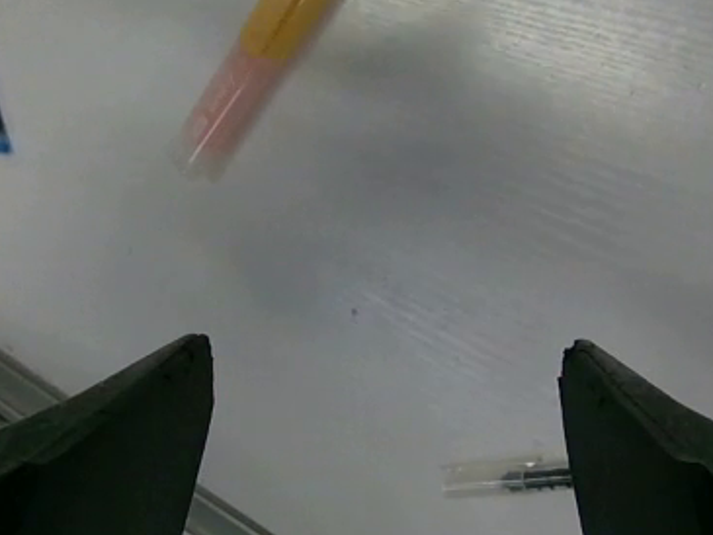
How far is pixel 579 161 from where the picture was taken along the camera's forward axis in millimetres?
280

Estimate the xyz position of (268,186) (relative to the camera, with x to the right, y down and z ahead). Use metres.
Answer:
(-0.041, -0.038, 0.363)

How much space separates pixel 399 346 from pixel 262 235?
87mm

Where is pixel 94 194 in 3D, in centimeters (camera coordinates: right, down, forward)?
(-14.3, -4.0, 43.2)

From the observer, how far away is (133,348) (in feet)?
1.436

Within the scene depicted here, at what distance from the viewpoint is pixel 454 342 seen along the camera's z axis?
0.323m

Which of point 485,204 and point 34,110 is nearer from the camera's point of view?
point 485,204

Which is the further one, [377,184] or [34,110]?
[34,110]

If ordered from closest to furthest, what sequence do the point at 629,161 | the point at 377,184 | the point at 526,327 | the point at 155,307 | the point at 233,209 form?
the point at 629,161
the point at 526,327
the point at 377,184
the point at 233,209
the point at 155,307

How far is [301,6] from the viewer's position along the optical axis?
322 millimetres

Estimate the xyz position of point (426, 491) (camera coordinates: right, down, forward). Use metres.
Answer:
(0.032, 0.100, 0.345)

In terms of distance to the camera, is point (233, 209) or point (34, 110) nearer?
point (233, 209)

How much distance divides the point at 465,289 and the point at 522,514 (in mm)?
98

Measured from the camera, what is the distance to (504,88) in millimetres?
291

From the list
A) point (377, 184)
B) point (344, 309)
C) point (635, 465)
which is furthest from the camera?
point (344, 309)

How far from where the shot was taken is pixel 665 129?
10.26 inches

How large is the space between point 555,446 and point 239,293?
170 mm

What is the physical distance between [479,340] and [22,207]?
11.81 inches

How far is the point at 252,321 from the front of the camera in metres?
0.384

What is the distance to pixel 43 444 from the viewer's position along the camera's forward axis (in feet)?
0.311

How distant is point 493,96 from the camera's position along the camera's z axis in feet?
0.964

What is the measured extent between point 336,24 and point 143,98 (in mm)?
123

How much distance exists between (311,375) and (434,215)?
10.5 cm
